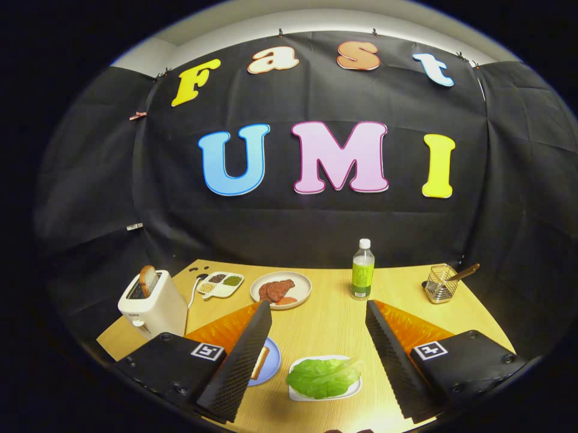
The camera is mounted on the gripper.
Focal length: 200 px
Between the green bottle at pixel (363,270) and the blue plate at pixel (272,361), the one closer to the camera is the blue plate.
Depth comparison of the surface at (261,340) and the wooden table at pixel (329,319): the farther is the wooden table at pixel (329,319).
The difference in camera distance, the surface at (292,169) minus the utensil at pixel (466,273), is 39.1cm.
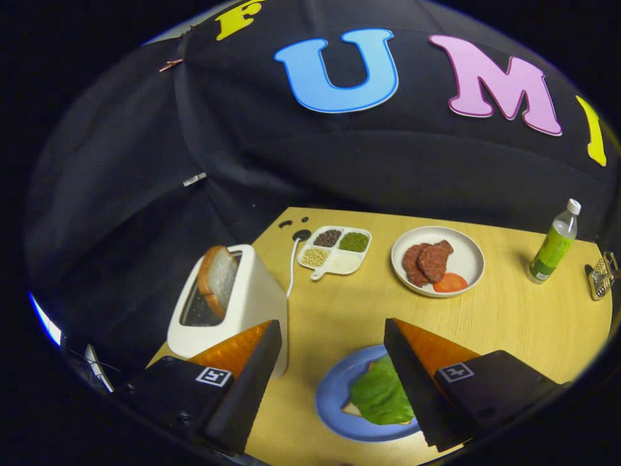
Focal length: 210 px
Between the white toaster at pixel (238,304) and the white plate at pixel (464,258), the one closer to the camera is the white toaster.
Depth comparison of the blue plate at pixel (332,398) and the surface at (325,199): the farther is the surface at (325,199).
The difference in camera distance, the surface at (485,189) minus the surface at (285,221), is -30.0cm.
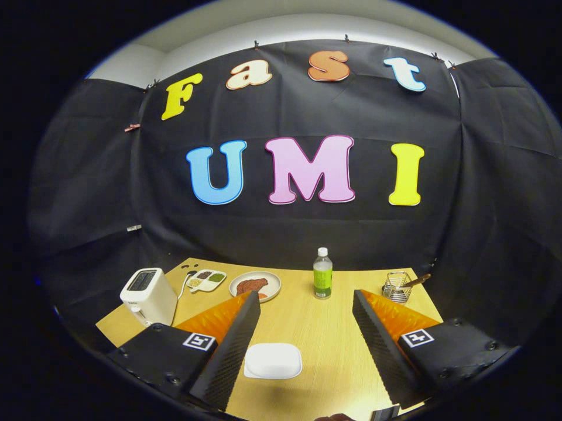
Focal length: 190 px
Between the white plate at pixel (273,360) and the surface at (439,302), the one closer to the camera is the white plate at pixel (273,360).
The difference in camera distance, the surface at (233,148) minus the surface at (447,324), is 75.8cm.
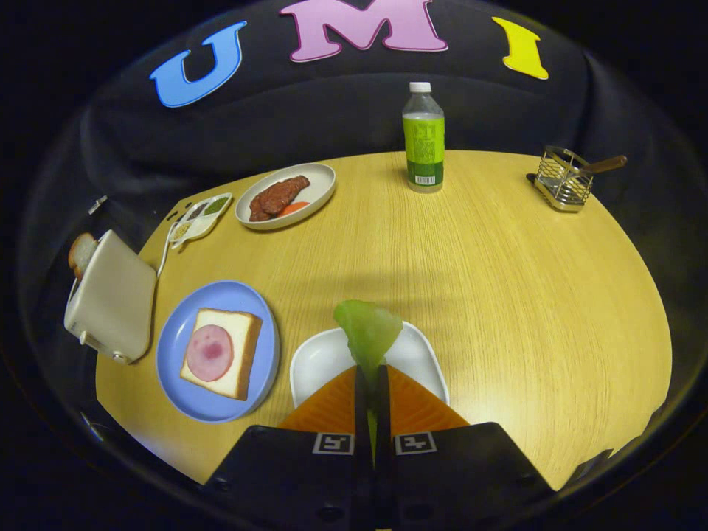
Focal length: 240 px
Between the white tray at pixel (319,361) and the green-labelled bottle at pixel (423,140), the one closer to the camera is the white tray.
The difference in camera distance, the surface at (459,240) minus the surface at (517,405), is 14.5cm.
